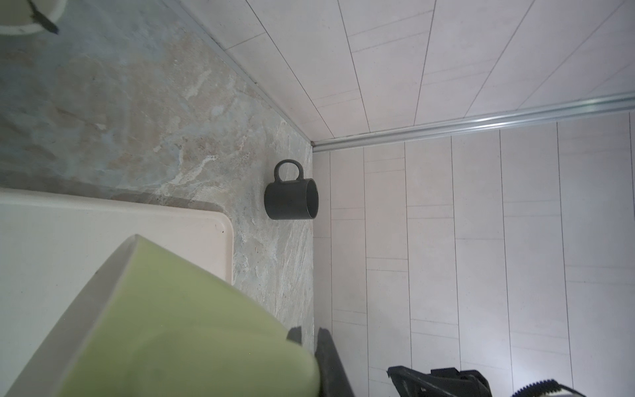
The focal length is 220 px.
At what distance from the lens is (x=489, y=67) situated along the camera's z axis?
45.4 centimetres

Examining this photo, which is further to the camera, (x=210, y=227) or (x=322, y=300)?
(x=322, y=300)

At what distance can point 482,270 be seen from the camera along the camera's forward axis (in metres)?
0.645

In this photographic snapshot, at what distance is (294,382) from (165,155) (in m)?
0.288

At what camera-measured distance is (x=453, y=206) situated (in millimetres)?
679

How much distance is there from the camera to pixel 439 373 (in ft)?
0.778

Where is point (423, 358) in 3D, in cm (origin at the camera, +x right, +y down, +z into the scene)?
(36.4, 42.5, 68.5)

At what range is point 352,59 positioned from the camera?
1.423 ft

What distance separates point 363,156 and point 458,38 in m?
0.416

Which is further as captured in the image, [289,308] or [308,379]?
[289,308]

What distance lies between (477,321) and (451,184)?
15.07 inches

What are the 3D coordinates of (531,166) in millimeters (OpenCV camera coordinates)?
(629, -118, 618)

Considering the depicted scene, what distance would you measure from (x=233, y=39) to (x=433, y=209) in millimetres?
672

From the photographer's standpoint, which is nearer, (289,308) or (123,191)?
(123,191)

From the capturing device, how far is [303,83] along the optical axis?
50.4cm

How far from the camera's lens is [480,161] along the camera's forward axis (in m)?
0.660

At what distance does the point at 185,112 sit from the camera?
11.76 inches
